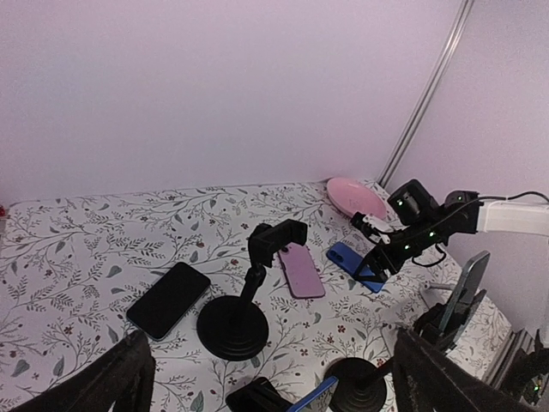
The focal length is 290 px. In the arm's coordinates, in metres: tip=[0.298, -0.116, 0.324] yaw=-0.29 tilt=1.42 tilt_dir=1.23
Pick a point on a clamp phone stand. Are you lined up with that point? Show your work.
Clamp phone stand: pixel (232, 324)
Spot straight below the gripper: below the picture
Gap right in the picture ≈ 0.029 m
Gap up in the picture ≈ 0.184 m
Picture right, in the arm's axes = (cos(yaw), sin(yaw)) = (cos(-0.29), sin(-0.29)) = (0.958, -0.286)
Picture up, in the arm's axes = (-sin(yaw), cos(yaw)) = (0.286, 0.958)
Move = gap right × picture right + gap up × picture up = 0.029 × (0.958, -0.286) + 0.184 × (0.286, 0.958) = (0.080, 0.168) m
New position = tip + move = (0.298, -0.116) + (0.080, 0.168) = (0.378, 0.052) m
Length of the move = √(0.080² + 0.168²) = 0.186 m
Lined up (within 0.02 m)? 0.186 ≥ 0.02, so no
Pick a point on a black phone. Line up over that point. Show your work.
Black phone: pixel (160, 308)
Spot straight below the gripper: below the picture
Gap right in the picture ≈ -0.081 m
Gap up in the picture ≈ 0.191 m
Picture right, in the arm's axes = (cos(yaw), sin(yaw)) = (cos(-0.29), sin(-0.29)) = (0.958, -0.286)
Picture up, in the arm's axes = (-sin(yaw), cos(yaw)) = (0.286, 0.958)
Move = gap right × picture right + gap up × picture up = -0.081 × (0.958, -0.286) + 0.191 × (0.286, 0.958) = (-0.023, 0.206) m
New position = tip + move = (0.298, -0.116) + (-0.023, 0.206) = (0.275, 0.090) m
Length of the move = √((-0.023)² + 0.206²) = 0.207 m
Lined up before the move (within 0.02 m)? 0.207 ≥ 0.02, so no
